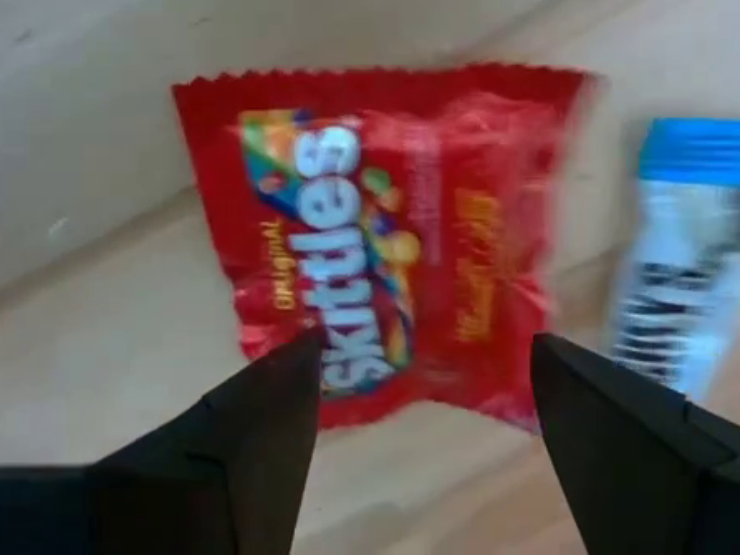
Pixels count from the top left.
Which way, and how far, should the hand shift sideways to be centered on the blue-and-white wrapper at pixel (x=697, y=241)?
From here, 56 millimetres right.

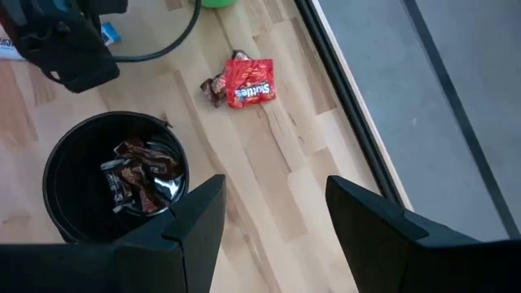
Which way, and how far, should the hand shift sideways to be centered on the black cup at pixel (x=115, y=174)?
From here, 209 millimetres left.

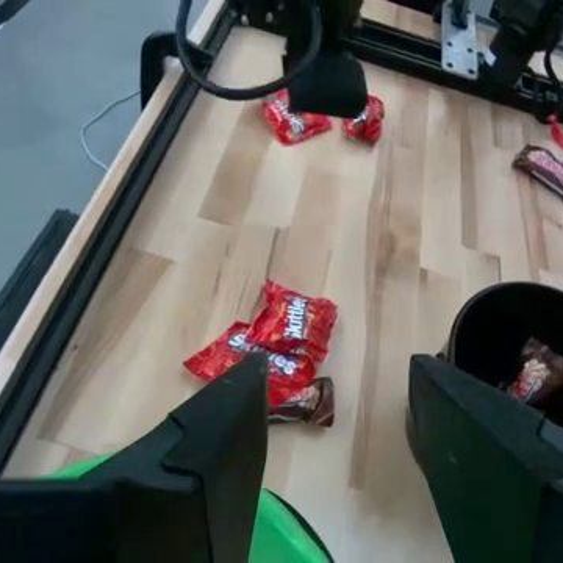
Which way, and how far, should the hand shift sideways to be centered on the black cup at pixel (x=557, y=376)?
From here, 185 millimetres right.

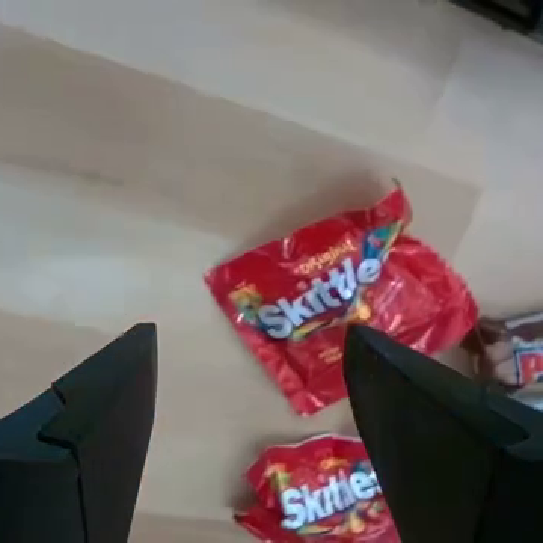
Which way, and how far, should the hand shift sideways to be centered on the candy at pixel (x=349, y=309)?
From here, 35 millimetres right.

